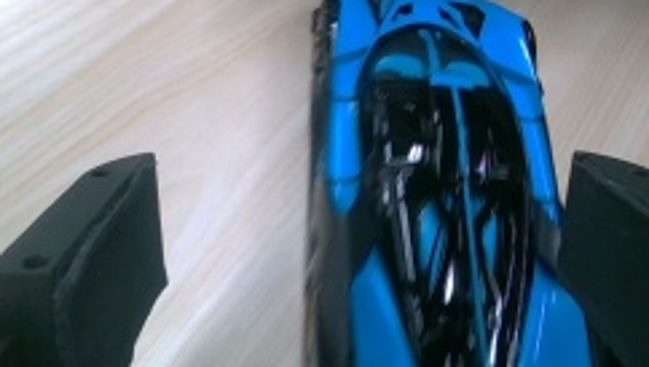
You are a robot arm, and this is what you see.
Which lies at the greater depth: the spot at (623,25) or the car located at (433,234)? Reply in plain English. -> the spot at (623,25)
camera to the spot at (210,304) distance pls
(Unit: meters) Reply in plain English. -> Looks like 0.149 m.
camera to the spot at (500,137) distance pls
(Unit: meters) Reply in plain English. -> Its depth is about 0.148 m.
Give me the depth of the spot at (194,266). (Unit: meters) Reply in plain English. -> 0.153 m or so.
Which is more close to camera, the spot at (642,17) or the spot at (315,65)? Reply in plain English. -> The nearer one is the spot at (315,65).
